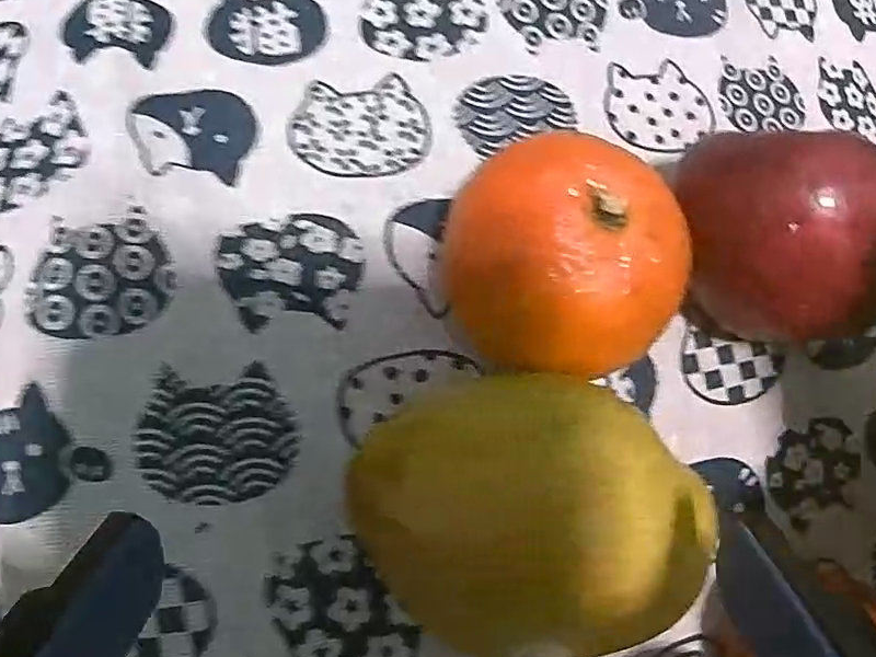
Which horizontal direction in the frame leads the red apple at (x=796, y=219) to the small orange at (x=564, y=249)?
1. right
2. left
Answer: 2
For the yellow pear at (x=528, y=515) to end up at the red apple at (x=796, y=219), does it shift right or left?
1. left
2. right
Answer: 2
Can you tell me if the yellow pear at (x=528, y=515) is too wide for a gripper that opens to 0.08 m?
1. No
2. Yes
Answer: 1
In the camera image, is the yellow pear at (x=528, y=515) up or down from the red apple at (x=796, y=219)?
1. up
2. down
Answer: 2
